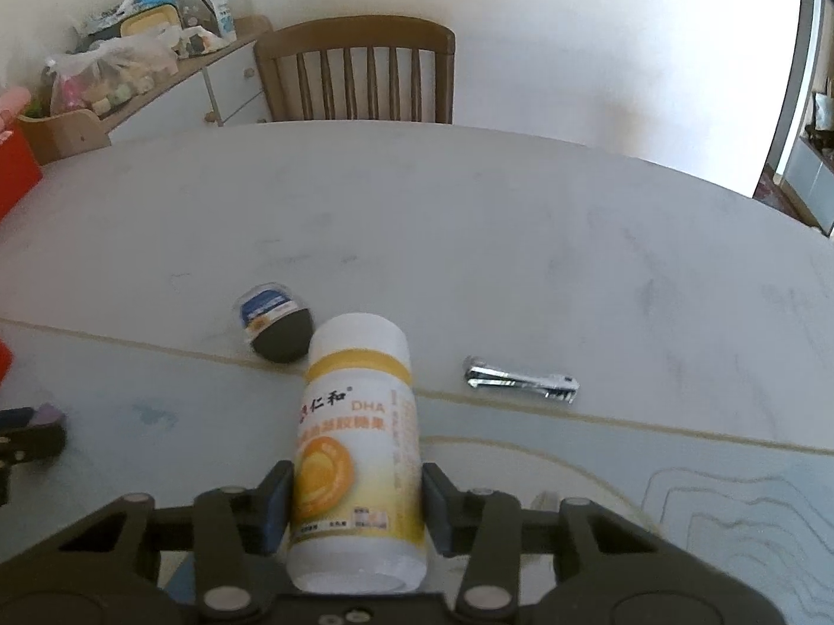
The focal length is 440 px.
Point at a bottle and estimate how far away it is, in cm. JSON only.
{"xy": [356, 530], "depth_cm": 10.9}
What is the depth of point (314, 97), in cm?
90.4
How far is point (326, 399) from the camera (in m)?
0.142
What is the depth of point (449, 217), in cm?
28.4
